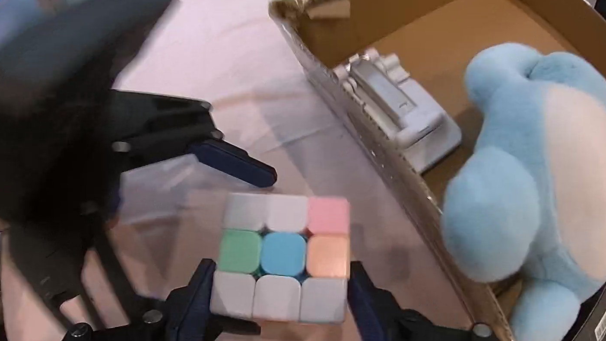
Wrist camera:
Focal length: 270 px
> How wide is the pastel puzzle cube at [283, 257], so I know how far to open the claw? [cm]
I'd say 5.7 cm.
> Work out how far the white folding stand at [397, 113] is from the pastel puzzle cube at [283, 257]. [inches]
It's about 4.8 in.
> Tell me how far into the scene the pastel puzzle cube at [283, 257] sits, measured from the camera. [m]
The depth is 0.111 m.
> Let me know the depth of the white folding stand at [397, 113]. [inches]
Maybe 6.3 in.
